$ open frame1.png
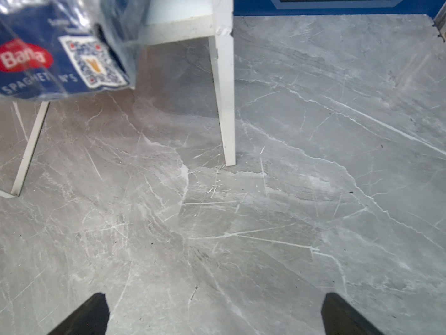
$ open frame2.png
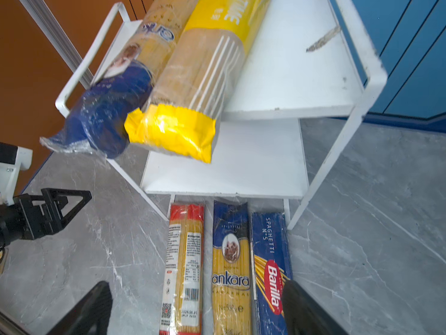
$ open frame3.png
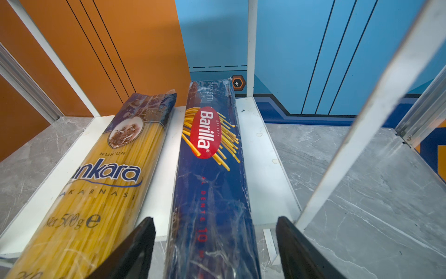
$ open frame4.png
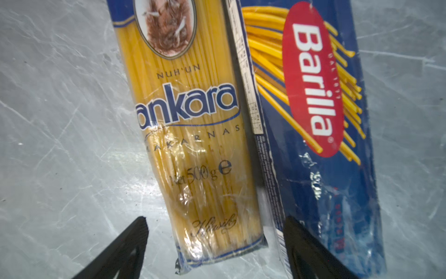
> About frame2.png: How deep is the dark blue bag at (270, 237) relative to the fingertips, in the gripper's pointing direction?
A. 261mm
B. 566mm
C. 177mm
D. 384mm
A.
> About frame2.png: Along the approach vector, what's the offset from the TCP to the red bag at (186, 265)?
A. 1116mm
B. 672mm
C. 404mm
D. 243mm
D.
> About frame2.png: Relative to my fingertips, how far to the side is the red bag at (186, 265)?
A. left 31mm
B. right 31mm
A.
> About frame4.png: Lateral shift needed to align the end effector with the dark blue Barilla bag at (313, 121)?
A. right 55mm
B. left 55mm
A.
